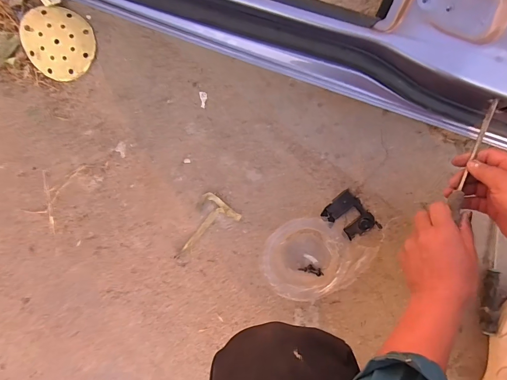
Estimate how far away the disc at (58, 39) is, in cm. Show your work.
Endpoints: (20, 43), (96, 43)
Physical size: about 15.0 cm
Size in pixels = 96 - 20 = 76 px
Focal length: about 310 px
Distance from the camera = focal length * physical size / size in pixels = 310 * 15.0 / 76 = 61.2 cm
